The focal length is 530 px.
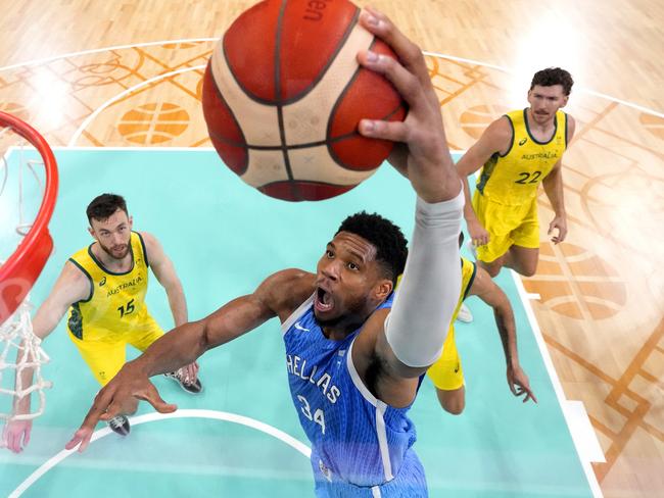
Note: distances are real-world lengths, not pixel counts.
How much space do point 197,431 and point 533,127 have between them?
2.69 meters

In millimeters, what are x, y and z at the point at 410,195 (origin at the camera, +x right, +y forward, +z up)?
(704, 4738, 483)

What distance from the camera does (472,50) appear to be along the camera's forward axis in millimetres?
7418

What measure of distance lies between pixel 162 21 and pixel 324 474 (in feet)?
25.6

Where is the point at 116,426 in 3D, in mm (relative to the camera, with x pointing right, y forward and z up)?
(-1210, 2963, -998)

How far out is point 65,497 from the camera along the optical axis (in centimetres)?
277

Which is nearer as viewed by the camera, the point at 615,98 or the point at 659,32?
the point at 615,98

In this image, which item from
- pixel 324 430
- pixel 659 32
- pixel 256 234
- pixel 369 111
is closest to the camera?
pixel 369 111

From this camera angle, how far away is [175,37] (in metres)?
7.59

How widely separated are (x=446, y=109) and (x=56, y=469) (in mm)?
5075

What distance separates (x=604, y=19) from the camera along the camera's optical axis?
27.9 feet

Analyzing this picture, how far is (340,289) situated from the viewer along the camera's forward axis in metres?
1.83

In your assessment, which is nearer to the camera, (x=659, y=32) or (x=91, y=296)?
(x=91, y=296)

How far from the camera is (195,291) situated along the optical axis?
386cm

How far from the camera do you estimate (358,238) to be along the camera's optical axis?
1910 millimetres

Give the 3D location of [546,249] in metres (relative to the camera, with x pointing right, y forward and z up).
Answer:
(1.80, 4.43, 0.00)

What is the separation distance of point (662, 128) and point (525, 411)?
4.40 m

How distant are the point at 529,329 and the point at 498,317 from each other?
114 centimetres

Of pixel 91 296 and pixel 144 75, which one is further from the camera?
pixel 144 75

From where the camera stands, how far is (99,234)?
2625 millimetres

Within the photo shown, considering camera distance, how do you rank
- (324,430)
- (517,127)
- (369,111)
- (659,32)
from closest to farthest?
1. (369,111)
2. (324,430)
3. (517,127)
4. (659,32)

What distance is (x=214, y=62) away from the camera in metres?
1.30

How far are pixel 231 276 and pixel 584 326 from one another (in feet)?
8.60
